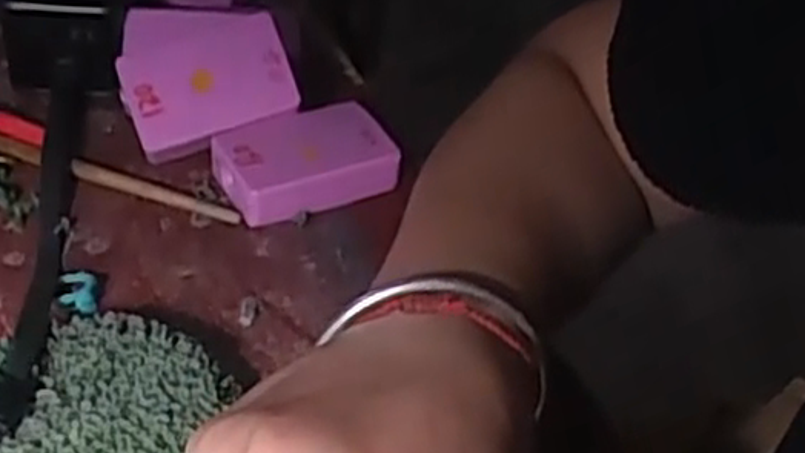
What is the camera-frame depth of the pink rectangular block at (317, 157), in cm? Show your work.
Opposite edges: (217, 182), (392, 139)
Actual size parallel to the image plane ~ 7.5 cm
Size in pixels = sqrt((392 - 217)**2 + (182 - 139)**2) = 180 px
Focal length ~ 1020 px
Distance = focal length * actual size / size in pixels = 1020 * 7.5 / 180 = 42.5 cm
